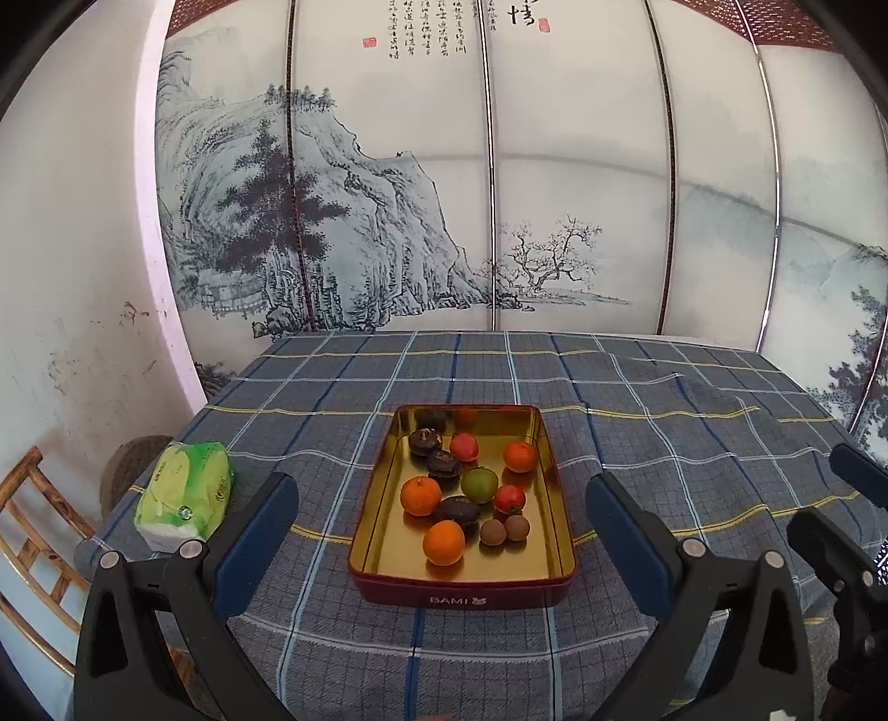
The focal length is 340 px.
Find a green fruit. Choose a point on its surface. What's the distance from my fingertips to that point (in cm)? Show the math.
Where the fingertips would meet: pixel (441, 465), depth ≈ 13.1 cm
Green fruit: pixel (479, 484), depth ≈ 32.8 cm
Forward = object depth - fingertip depth = 32.8 - 13.1 = 19.7 cm
Right of the fingertips ≈ 3.8 cm
Down from the fingertips ≈ 7.3 cm
Distance = sqrt(forward^2 + right^2 + down^2) = sqrt(19.7^2 + 3.8^2 + 7.3^2) = 21.3 cm
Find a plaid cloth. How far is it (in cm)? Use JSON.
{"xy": [710, 436], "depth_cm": 38.7}
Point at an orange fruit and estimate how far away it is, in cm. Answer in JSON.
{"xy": [445, 539], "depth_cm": 26.5}
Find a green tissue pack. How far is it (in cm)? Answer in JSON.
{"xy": [183, 504], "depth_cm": 26.0}
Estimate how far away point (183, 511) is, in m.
0.258
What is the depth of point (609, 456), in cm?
38.5
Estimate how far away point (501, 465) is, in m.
0.390
